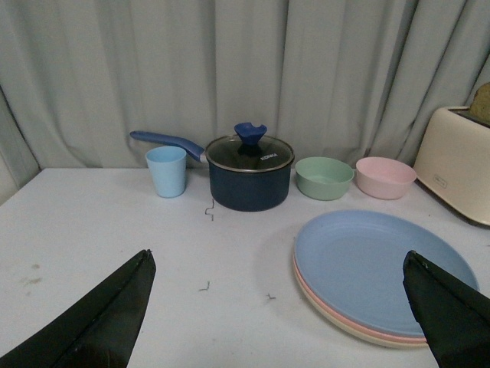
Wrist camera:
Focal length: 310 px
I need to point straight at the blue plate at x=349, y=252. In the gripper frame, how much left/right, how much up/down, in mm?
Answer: Right: 149 millimetres; down: 244 millimetres.
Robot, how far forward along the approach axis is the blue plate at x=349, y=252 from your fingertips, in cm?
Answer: 27.2 centimetres.
